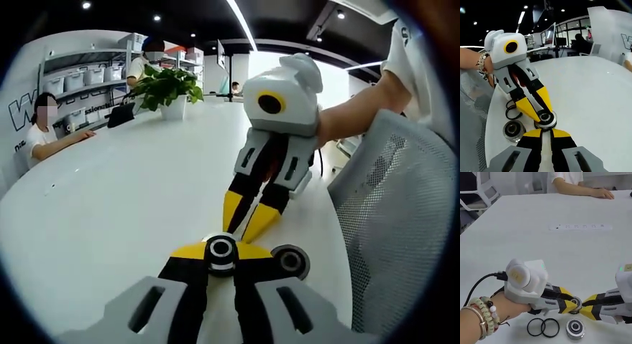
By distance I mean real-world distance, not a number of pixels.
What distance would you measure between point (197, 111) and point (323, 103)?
17.390 ft

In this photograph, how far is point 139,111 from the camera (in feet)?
3.640

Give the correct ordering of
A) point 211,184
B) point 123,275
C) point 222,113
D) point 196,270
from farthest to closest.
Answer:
point 222,113, point 211,184, point 123,275, point 196,270

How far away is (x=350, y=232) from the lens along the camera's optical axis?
0.497 ft

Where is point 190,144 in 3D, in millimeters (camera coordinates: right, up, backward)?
(-98, 80, -393)

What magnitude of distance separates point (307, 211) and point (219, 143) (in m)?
0.282

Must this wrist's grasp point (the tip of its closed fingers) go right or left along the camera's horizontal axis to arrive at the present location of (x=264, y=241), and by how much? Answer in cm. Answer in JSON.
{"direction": "right", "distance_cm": 3.7}

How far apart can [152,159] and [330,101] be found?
5942 millimetres

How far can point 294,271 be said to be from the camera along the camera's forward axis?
98 millimetres

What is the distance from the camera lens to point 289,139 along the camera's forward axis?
0.151 meters

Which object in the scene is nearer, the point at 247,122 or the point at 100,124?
the point at 247,122

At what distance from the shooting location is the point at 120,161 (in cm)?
30.4

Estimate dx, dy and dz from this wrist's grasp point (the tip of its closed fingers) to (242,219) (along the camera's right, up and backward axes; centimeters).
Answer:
(1.3, 0.9, -4.3)

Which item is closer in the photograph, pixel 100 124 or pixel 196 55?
pixel 100 124

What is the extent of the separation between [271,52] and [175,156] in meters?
5.897

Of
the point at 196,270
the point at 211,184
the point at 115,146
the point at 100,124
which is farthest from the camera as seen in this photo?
the point at 100,124

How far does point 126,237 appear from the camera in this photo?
13.8 cm

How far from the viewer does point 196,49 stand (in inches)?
138.43

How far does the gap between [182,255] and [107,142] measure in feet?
1.909

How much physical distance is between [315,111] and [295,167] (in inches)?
2.42

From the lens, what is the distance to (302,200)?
0.683 feet

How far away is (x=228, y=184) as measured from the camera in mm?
240

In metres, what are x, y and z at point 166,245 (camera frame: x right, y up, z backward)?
(-0.063, -0.075, -0.138)

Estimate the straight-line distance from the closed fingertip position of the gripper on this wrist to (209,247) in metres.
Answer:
0.020

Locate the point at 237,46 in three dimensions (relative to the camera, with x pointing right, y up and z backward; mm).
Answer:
(401, 4569, -3982)

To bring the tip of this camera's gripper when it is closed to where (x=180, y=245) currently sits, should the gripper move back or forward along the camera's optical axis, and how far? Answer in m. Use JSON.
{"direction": "forward", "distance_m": 0.025}

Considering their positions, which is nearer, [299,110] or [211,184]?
[299,110]
